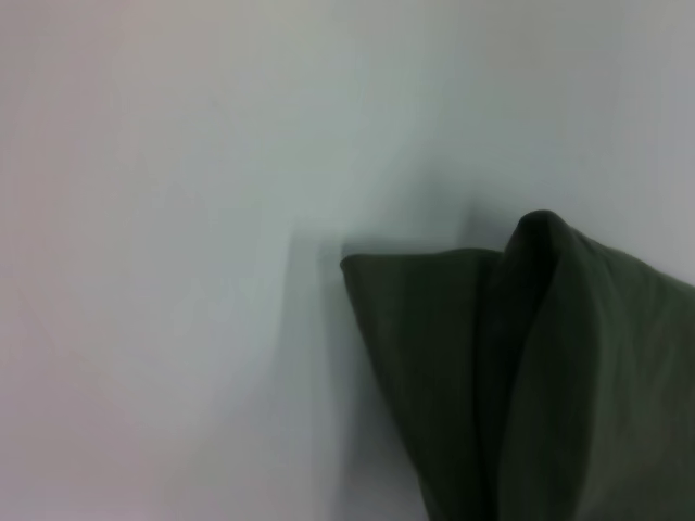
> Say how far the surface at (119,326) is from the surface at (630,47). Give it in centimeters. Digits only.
24.9
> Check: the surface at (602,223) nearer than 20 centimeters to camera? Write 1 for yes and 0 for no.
0
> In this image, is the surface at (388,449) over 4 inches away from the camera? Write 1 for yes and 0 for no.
1
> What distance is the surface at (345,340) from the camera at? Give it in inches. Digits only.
8.4
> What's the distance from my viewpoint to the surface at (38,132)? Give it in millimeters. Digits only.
174
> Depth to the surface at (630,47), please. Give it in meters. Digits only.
0.297
